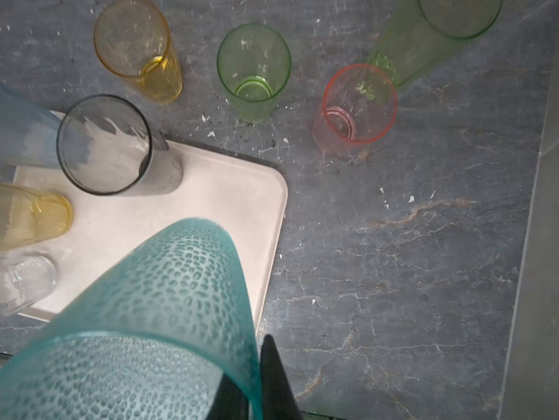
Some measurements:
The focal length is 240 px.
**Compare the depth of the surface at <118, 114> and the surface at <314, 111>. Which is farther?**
Looks like the surface at <314, 111>.

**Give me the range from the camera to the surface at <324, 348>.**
It's about 35.8 cm away.

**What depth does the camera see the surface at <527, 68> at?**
That's 40.7 cm.

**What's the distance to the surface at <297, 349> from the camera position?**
Close to 35.3 cm.

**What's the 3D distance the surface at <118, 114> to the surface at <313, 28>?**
It's about 31.0 cm.

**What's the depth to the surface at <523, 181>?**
The surface at <523, 181> sits about 40.3 cm away.

